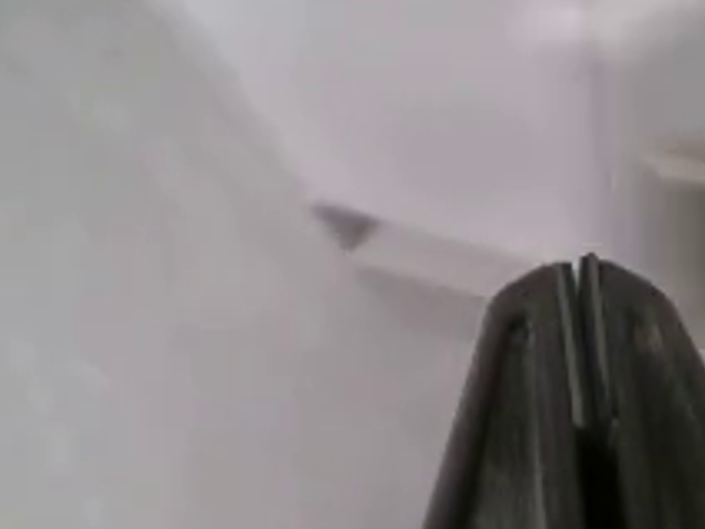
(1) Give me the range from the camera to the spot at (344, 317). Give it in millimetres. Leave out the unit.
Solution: 1169
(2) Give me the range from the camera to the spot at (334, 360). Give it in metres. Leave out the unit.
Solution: 1.158
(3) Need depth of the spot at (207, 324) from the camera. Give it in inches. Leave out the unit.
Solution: 47.5
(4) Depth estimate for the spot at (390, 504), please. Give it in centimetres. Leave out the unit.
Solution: 109.4
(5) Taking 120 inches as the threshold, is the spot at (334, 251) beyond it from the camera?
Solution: Nope
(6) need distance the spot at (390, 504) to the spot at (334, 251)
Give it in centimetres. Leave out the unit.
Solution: 28.0
